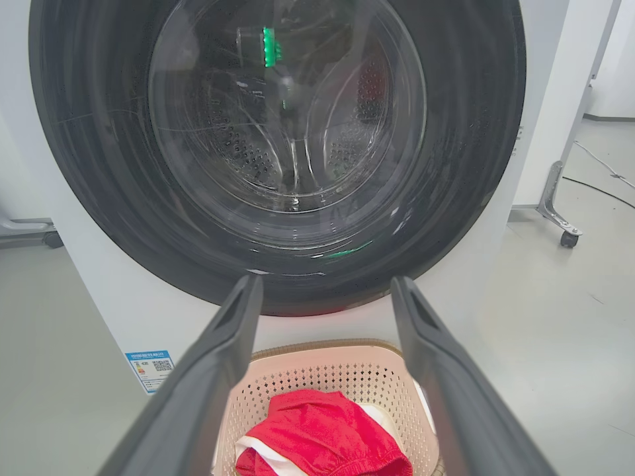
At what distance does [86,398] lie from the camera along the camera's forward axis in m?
0.580

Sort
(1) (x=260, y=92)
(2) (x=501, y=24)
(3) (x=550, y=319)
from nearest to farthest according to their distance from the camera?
(2) (x=501, y=24)
(1) (x=260, y=92)
(3) (x=550, y=319)

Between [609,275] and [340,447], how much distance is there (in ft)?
3.166

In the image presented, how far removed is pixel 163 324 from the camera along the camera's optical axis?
0.481m

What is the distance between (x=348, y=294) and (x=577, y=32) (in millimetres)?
1002

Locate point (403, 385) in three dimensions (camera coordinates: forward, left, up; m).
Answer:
(0.476, -0.132, -0.226)

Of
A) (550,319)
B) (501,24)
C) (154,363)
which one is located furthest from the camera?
(550,319)

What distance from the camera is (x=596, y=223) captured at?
1141mm

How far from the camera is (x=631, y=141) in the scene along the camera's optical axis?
7.333 feet

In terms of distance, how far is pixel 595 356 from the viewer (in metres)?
0.627

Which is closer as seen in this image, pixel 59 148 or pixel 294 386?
pixel 59 148

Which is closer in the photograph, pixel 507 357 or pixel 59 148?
pixel 59 148

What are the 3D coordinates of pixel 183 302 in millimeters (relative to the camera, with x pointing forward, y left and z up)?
(462, 188, -92)

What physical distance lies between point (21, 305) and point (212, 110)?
82.2 cm

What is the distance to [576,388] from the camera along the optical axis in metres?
0.564

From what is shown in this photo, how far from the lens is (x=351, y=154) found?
413mm

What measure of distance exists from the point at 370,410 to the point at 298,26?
0.549m

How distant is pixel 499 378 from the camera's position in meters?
0.588

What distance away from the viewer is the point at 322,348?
498 mm

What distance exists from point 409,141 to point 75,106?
0.348 metres

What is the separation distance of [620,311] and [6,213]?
1.762 meters

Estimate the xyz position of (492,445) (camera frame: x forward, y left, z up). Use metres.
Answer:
(0.051, -0.030, -0.035)

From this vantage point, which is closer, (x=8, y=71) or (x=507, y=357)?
(x=8, y=71)
